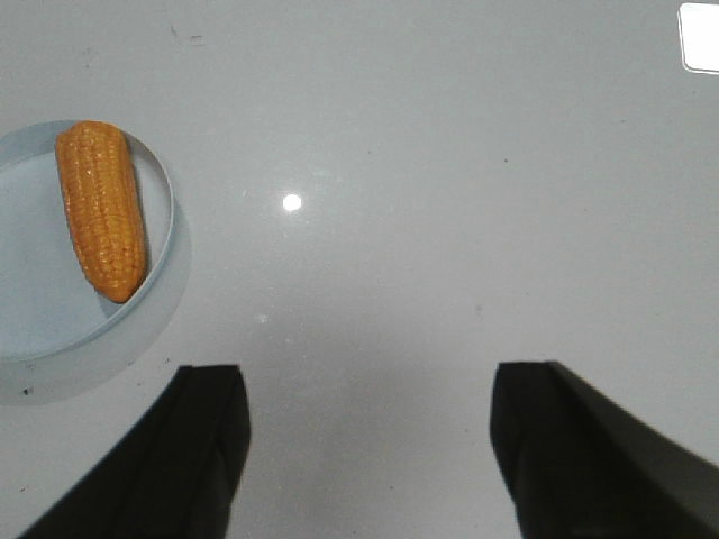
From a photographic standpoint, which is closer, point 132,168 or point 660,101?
point 132,168

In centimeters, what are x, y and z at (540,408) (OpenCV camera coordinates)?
(3.2, 2.6, 9.5)

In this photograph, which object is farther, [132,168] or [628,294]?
[132,168]

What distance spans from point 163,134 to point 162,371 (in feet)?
0.61

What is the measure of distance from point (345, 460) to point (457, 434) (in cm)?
6.7

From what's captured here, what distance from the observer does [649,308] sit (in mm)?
353

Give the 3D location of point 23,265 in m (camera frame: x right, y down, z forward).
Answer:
(-0.230, 0.006, 0.385)

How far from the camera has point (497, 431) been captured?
0.349ft

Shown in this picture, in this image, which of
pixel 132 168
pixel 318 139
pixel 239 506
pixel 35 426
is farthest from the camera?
pixel 318 139

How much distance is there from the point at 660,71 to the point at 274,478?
1.341ft

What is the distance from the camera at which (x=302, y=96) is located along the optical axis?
0.44 metres

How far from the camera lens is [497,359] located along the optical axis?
0.34 meters

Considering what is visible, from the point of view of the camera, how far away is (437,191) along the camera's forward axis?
15.59 inches

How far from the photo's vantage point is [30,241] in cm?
39.3

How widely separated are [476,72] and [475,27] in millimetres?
49

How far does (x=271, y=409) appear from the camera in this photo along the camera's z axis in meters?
0.34

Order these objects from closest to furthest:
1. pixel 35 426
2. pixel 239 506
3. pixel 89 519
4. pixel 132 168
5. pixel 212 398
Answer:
pixel 89 519
pixel 212 398
pixel 239 506
pixel 35 426
pixel 132 168

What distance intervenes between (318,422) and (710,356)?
0.24 meters

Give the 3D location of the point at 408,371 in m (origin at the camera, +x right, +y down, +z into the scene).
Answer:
(0.032, 0.071, 0.342)

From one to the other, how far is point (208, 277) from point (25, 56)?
0.900 ft

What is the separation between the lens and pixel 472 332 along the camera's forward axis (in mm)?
351

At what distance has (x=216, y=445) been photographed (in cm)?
9.0

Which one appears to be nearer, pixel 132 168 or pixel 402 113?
pixel 132 168
